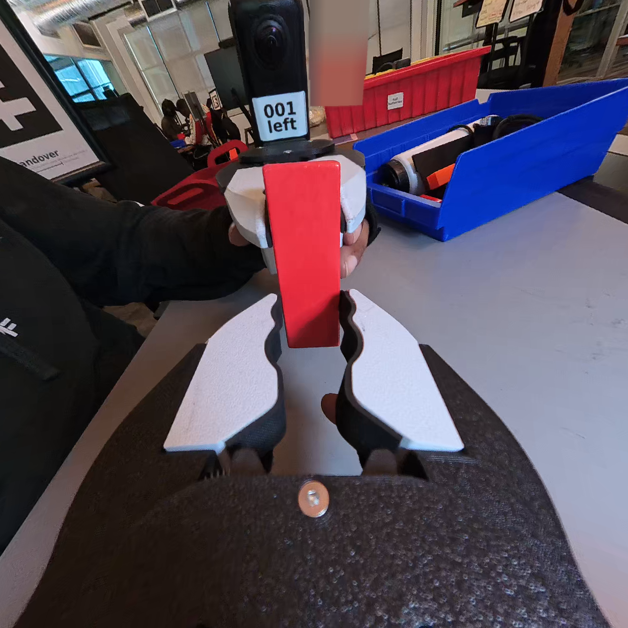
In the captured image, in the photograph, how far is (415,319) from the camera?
249mm

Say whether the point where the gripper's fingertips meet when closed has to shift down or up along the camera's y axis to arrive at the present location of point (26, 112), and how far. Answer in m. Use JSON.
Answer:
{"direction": "up", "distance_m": 0.369}

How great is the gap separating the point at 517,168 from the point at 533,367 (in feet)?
0.809

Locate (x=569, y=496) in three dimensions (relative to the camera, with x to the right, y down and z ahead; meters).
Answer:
(0.131, 0.093, 0.135)

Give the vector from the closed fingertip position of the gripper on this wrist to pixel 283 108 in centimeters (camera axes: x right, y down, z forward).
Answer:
(-2.2, -14.7, 5.5)

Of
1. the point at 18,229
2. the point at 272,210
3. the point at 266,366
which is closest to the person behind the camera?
the point at 266,366

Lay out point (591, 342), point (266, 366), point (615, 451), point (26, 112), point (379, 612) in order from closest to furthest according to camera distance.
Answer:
point (379, 612) < point (266, 366) < point (615, 451) < point (591, 342) < point (26, 112)

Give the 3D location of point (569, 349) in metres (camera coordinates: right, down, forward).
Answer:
(0.187, 0.026, 0.193)

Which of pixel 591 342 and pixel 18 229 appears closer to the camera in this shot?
pixel 591 342

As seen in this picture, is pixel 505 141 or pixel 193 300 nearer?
pixel 505 141

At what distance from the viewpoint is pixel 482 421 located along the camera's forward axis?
0.067 m

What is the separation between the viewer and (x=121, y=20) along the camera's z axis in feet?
15.865

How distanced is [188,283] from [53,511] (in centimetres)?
25.4

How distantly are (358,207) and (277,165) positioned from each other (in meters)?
0.041

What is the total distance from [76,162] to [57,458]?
0.634m

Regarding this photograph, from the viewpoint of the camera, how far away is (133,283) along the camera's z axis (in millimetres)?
362

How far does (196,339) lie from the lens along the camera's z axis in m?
0.303

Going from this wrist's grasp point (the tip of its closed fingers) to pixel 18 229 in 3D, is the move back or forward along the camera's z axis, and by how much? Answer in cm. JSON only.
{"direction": "forward", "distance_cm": 14.5}

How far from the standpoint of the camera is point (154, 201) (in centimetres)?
74.3

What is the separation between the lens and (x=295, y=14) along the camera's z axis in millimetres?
158

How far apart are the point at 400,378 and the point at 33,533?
27.4cm

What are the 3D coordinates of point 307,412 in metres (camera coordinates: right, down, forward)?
(-0.005, 0.076, 0.203)

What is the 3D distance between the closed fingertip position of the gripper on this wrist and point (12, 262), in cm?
32.5

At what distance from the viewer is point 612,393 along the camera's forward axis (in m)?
0.165

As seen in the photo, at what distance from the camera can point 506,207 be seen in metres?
0.341

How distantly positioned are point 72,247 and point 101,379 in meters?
0.171

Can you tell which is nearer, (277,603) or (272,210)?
(277,603)
